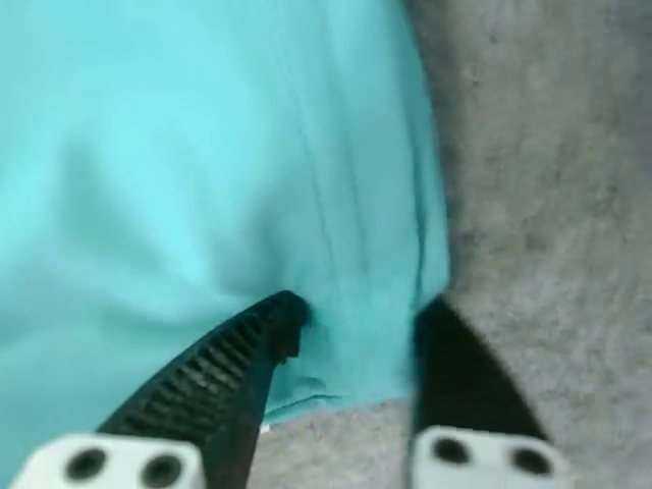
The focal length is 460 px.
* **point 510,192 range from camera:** 4 inches
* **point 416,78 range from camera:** 4 inches
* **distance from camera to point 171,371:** 4 inches
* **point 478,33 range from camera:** 3 inches
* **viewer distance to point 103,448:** 3 inches
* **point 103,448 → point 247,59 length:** 3 inches
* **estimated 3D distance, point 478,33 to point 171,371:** 4 inches
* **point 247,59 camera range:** 4 inches
